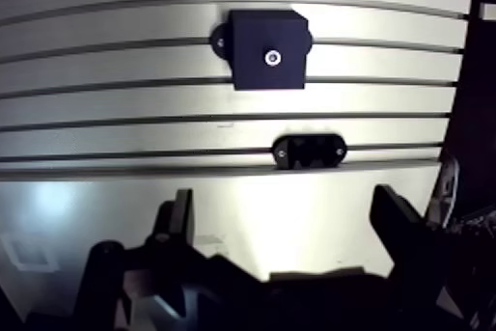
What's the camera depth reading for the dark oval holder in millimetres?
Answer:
480
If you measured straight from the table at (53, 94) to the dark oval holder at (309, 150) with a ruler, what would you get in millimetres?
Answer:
343
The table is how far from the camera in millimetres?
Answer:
442
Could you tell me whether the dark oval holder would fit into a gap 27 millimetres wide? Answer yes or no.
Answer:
no
